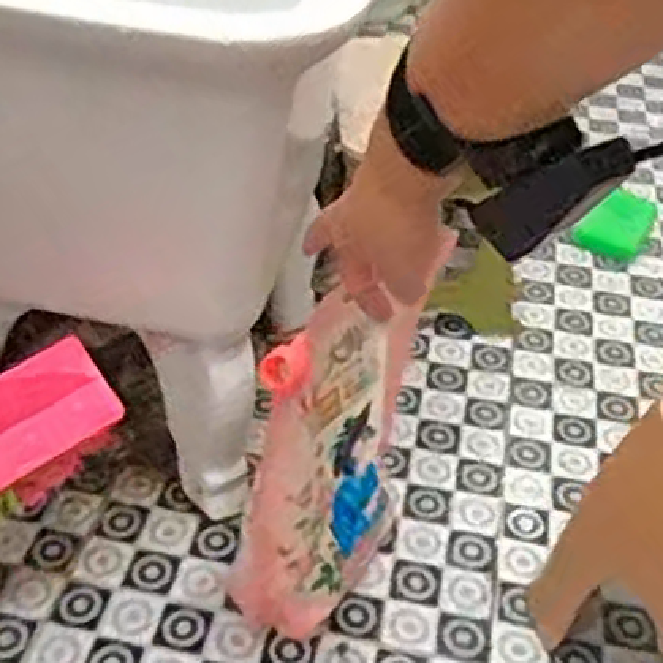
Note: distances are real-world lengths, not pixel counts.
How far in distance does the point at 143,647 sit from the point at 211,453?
13.9 cm

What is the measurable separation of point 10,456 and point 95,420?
5.6 centimetres

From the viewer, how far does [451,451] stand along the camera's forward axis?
0.87 metres

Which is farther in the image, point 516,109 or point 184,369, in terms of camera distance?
point 184,369

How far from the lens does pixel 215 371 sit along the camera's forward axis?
0.72m

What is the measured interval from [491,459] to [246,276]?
12.11 inches

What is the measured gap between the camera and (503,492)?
84.0 cm

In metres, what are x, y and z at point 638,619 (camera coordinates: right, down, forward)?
(0.214, 0.199, 0.752)

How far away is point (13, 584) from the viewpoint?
2.460ft

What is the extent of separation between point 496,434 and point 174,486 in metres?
0.27

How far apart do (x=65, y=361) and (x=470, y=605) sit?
1.099 ft

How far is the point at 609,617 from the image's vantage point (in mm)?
748

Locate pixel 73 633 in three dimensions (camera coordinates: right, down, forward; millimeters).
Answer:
(-176, 204, 723)

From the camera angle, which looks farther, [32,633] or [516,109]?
[32,633]

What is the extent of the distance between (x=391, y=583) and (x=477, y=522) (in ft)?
0.30

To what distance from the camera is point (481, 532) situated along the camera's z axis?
0.81 meters

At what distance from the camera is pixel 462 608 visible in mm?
758

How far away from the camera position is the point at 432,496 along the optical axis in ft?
2.73

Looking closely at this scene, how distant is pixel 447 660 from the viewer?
2.363 ft

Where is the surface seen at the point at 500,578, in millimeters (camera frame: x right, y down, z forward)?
(123, 178, 780)
